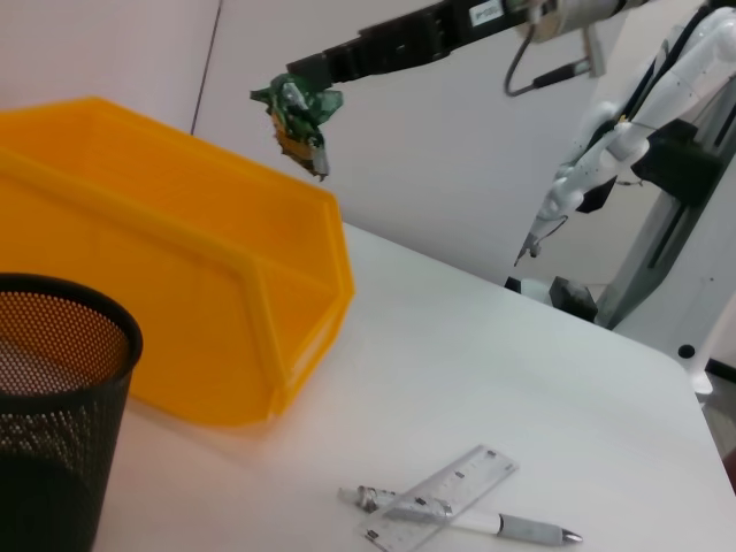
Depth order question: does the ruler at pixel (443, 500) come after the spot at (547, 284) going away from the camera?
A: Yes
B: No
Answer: B
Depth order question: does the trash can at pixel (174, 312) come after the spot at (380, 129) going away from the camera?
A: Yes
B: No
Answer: B
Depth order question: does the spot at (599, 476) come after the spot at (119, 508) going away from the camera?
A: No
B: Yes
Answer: B
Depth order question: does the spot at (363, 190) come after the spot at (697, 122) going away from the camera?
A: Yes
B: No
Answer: B
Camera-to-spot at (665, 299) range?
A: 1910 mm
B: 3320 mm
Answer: A
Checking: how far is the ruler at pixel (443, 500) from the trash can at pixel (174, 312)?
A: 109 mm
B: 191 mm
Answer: B
